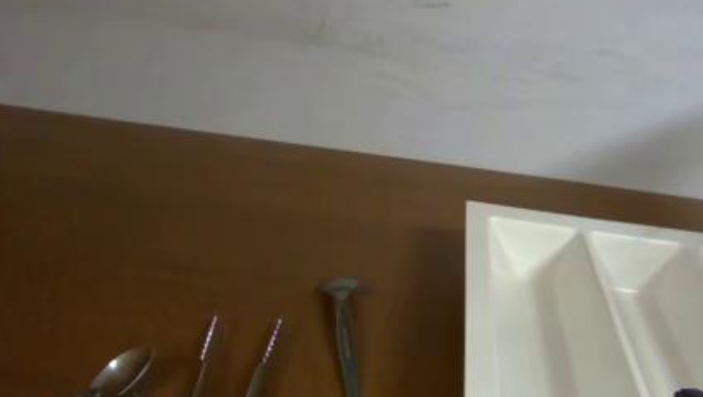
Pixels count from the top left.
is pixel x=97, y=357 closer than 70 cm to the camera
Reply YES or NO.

YES

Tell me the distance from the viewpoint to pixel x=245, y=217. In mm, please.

483 mm or so.

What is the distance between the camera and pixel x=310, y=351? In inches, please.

Around 13.3 in.

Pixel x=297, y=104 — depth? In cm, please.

It's 62.1 cm away.

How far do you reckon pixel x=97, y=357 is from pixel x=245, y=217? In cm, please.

Somewhere around 18.1 cm.

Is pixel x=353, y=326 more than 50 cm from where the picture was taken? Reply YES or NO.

NO

